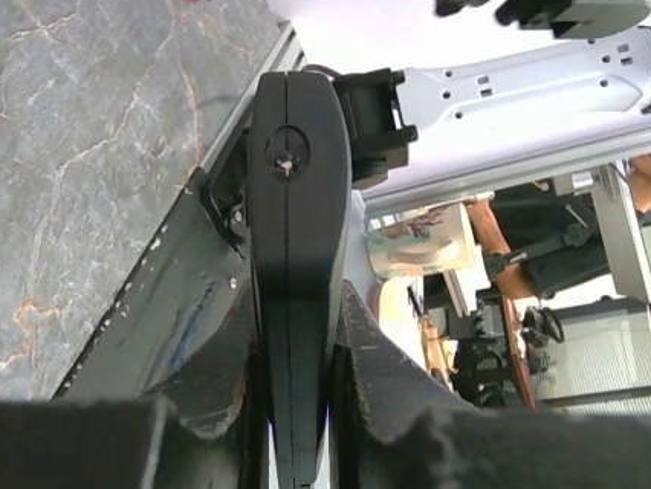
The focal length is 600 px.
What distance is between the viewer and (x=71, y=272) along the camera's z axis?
1.021ft

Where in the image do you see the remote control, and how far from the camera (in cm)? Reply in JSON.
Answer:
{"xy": [298, 208], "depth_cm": 7.4}

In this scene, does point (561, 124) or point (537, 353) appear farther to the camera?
point (537, 353)

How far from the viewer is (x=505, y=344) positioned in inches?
135.17

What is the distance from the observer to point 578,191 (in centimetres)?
107.7

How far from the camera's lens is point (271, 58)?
669mm

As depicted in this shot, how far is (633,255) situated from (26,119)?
992 millimetres

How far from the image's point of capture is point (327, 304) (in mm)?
78

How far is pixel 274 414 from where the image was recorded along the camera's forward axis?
98 mm

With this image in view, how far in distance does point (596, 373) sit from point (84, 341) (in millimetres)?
4376

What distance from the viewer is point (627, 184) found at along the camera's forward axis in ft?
3.29

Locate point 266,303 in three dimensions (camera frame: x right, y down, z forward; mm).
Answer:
(-8, 7, 78)

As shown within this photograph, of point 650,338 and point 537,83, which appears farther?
point 650,338

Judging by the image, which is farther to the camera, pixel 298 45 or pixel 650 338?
pixel 650 338

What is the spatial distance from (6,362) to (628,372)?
176.06 inches

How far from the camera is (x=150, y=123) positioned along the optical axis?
40.9 cm

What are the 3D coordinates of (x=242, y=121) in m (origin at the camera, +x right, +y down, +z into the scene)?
(-0.077, -0.114, 0.547)

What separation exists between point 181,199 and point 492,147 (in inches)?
21.08
